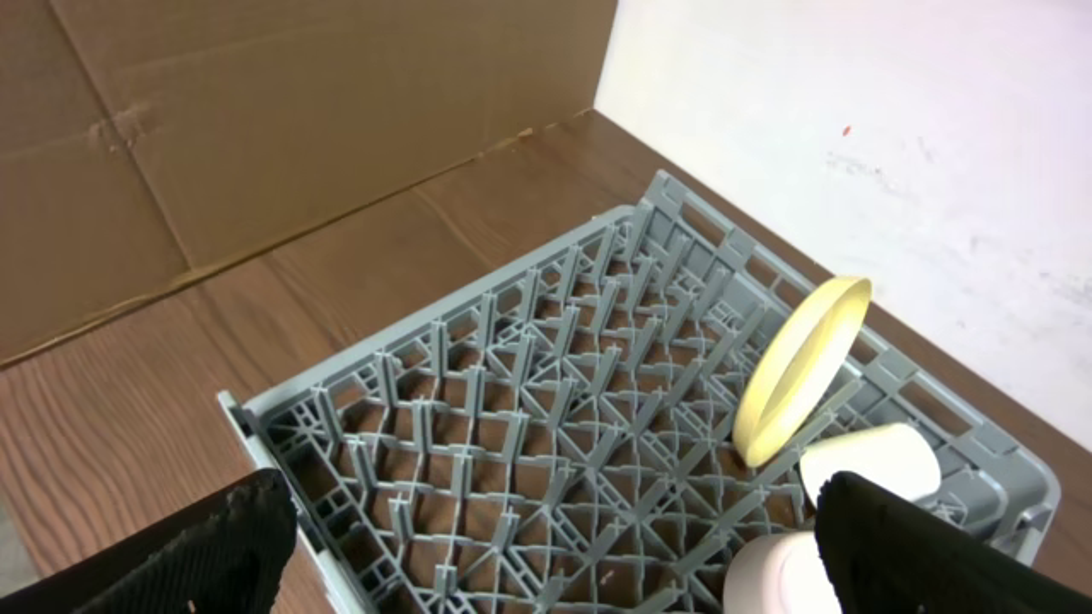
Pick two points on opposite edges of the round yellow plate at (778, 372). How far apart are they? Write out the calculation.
Real span ≈ 16.3 cm
Edge pixels: (741, 454), (855, 278)
Span in the image = √((855 − 741)² + (454 − 278)²) = 210 px
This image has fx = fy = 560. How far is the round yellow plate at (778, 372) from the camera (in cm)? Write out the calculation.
Distance = focal length × real span / span in the image = 560 × 16.3 / 210 = 43.5 cm
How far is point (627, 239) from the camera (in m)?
0.671
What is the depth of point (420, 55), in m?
0.588
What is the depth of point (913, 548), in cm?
7.2
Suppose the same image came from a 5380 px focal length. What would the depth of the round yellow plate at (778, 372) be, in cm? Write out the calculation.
Distance = focal length × real span / span in the image = 5380 × 16.3 / 210 = 417.6 cm
